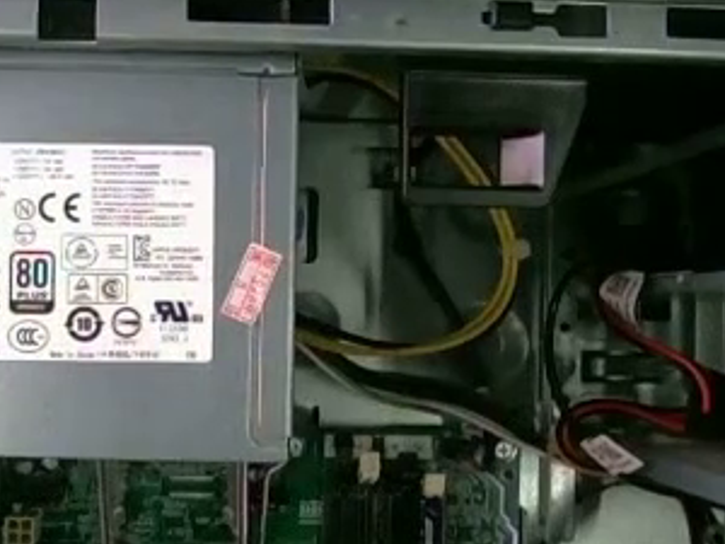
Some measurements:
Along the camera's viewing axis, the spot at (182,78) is 19 cm out.
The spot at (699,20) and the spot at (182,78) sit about 10 cm from each other.
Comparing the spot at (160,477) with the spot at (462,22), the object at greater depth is the spot at (160,477).
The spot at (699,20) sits 20 cm from the camera.
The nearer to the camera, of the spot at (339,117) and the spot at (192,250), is the spot at (192,250).
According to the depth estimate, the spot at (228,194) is 19 cm from the camera.
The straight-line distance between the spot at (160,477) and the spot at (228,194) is 16 cm.
